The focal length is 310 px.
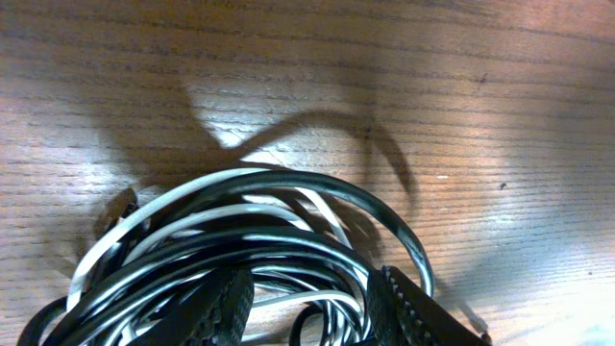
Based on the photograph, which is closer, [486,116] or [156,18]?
[156,18]

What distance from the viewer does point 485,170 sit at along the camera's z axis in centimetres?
11.9

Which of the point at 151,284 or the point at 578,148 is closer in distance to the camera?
the point at 151,284

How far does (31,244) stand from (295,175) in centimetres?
7.8

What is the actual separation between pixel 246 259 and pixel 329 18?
2.71 inches

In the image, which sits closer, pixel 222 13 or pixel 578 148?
pixel 222 13

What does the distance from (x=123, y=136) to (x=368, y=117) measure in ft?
0.217

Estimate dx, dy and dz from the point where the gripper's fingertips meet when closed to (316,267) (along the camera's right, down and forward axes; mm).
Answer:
(3, -2, 9)

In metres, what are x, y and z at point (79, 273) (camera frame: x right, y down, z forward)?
(-0.065, 0.028, 0.087)

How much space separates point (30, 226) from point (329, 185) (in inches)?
3.33

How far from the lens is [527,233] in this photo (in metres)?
0.153

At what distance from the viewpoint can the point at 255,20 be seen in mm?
70

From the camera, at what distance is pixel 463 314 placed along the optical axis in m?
0.189

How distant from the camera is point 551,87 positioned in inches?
4.08

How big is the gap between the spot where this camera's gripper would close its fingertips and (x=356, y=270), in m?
0.019

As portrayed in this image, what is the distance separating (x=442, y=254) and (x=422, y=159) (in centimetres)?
6.1

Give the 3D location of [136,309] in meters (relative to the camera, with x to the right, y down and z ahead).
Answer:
(-0.047, 0.037, 0.084)

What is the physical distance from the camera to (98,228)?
91 mm

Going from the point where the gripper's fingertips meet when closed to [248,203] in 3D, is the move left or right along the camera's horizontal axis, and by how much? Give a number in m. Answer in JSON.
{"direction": "left", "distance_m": 0.018}

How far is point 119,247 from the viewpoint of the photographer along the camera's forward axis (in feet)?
0.286

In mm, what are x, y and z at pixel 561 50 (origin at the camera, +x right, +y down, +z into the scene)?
(78, -38, 96)

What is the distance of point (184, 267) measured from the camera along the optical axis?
86 millimetres

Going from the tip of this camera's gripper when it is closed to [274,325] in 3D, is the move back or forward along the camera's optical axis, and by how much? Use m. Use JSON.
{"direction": "forward", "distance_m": 0.047}

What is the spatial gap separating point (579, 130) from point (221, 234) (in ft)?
0.451

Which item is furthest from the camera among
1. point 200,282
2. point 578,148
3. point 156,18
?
point 578,148

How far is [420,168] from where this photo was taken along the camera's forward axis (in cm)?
11.0

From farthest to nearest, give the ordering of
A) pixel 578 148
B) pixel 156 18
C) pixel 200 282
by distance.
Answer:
1. pixel 578 148
2. pixel 200 282
3. pixel 156 18
